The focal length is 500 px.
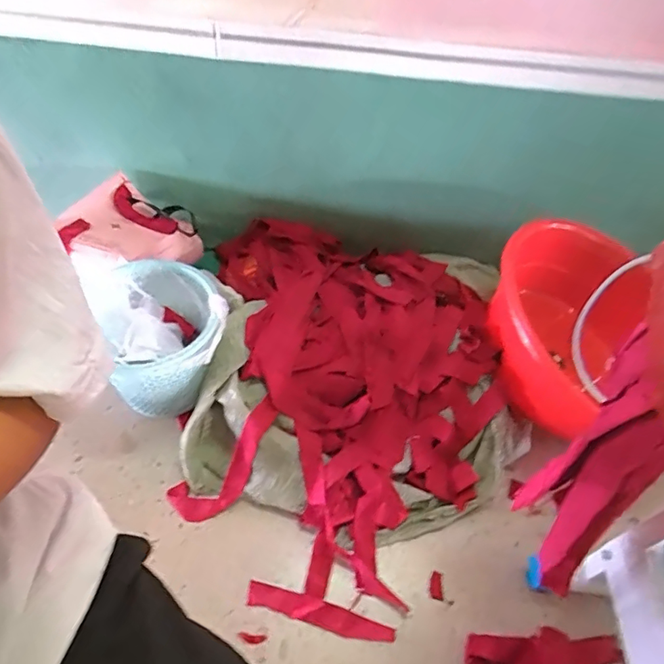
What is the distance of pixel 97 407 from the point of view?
1051mm

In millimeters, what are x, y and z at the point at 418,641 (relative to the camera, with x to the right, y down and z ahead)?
(145, 522, 828)

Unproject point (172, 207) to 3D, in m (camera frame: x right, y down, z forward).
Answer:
(-0.394, -0.305, 1.244)

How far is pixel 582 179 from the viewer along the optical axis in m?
1.22

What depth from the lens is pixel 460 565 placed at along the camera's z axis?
0.92 m

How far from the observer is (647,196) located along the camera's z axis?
120.1 centimetres

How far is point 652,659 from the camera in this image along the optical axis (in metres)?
0.70

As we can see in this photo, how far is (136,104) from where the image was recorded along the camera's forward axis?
3.663 feet

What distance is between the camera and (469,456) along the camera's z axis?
3.284ft

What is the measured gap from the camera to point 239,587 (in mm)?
878

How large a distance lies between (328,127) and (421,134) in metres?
0.22

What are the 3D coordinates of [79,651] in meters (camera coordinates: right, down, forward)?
(-0.165, 0.209, 0.320)

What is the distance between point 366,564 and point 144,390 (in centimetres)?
53.2

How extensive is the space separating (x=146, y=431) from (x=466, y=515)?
0.67m

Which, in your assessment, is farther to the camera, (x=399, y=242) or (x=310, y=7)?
(x=399, y=242)

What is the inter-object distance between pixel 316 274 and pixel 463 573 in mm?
691

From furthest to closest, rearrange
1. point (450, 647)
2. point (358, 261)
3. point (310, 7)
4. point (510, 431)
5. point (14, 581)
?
point (358, 261) → point (510, 431) → point (310, 7) → point (450, 647) → point (14, 581)

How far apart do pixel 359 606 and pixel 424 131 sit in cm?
99.2

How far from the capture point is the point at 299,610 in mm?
855

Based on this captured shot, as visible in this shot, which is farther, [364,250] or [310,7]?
[364,250]

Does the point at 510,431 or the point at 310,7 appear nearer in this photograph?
the point at 310,7

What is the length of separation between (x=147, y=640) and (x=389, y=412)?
0.70 m

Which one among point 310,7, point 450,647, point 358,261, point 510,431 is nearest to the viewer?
point 450,647
